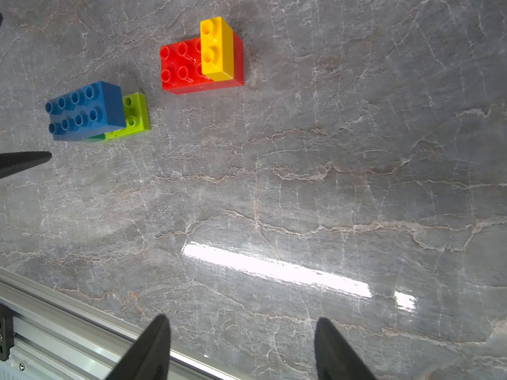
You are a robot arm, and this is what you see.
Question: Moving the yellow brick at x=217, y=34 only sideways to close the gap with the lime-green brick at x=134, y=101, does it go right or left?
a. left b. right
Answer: a

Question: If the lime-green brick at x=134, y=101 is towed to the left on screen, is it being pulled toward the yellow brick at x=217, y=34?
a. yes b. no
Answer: b

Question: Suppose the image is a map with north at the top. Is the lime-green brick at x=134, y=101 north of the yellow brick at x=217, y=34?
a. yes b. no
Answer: b

